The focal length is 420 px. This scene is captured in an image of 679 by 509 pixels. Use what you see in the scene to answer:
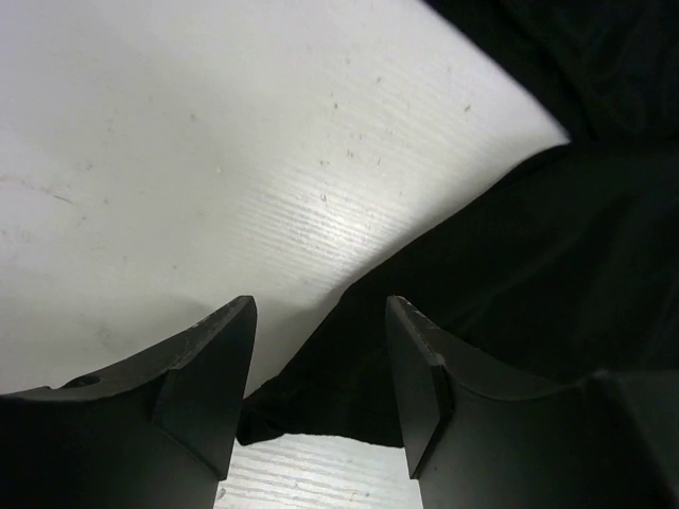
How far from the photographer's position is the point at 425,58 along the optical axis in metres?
0.220

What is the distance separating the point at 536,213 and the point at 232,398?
19.2cm

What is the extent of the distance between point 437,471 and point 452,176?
0.173 meters

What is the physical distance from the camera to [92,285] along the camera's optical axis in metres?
0.164

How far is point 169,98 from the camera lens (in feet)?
0.576

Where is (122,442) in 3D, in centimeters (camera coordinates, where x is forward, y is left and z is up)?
(6.1, 3.1, -2.7)

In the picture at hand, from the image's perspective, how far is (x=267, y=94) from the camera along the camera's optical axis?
190 millimetres

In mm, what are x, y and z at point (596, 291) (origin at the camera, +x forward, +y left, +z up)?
(245, -158, -18)

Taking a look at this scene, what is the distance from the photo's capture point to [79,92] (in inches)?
6.45

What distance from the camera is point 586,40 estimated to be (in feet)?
0.831

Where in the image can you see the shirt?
(530, 265)

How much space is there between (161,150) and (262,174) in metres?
0.044

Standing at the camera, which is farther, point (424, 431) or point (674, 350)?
point (674, 350)

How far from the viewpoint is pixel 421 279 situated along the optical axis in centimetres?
20.8

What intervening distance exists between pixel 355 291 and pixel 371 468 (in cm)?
9.0

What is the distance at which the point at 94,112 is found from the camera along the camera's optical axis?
0.166 meters

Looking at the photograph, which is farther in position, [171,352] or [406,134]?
[406,134]

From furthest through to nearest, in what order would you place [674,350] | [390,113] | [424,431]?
1. [674,350]
2. [390,113]
3. [424,431]
